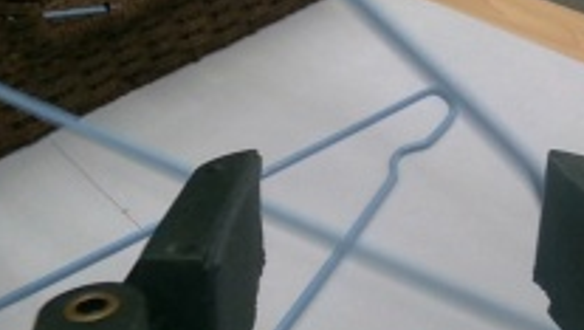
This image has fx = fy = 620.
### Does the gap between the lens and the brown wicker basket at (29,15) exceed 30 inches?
No.

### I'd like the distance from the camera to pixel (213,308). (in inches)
2.8 inches.

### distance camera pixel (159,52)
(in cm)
42.8 centimeters.

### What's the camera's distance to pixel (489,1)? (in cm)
52.3 centimeters.

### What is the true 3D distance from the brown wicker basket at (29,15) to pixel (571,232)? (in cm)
33.5 centimeters.

